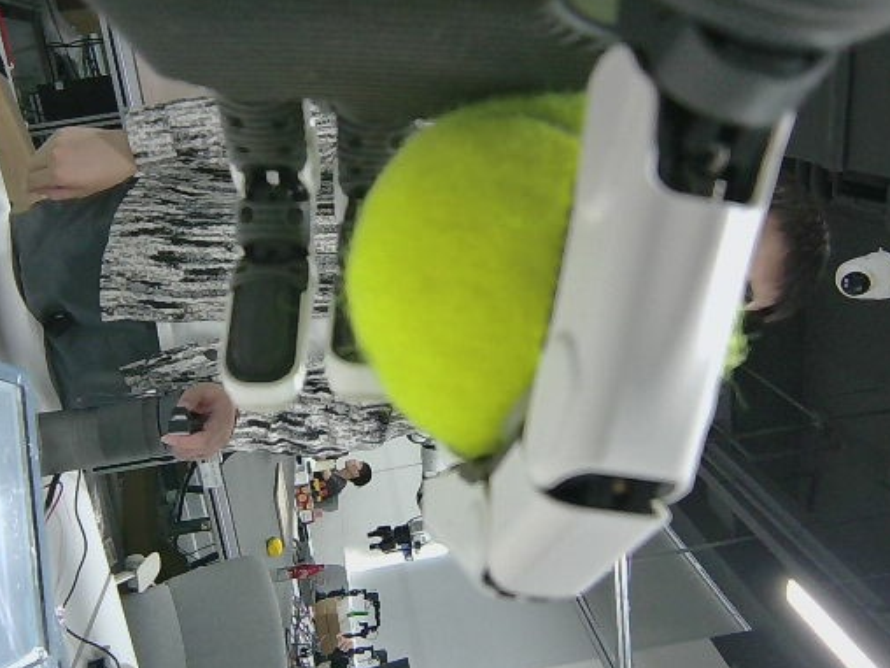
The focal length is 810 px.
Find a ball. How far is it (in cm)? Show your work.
Location: (456, 251)
Edges: (423, 430), (482, 104)
Span in pixels = sqrt((482 - 423)^2 + (430 - 104)^2) = 331 px
True span ≈ 4.6 cm
Distance from the camera = focal length * true span / span in pixels = 810 * 4.6 / 331 = 11.3 cm
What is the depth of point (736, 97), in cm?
7.2
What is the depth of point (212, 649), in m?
2.103
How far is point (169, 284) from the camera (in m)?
1.129
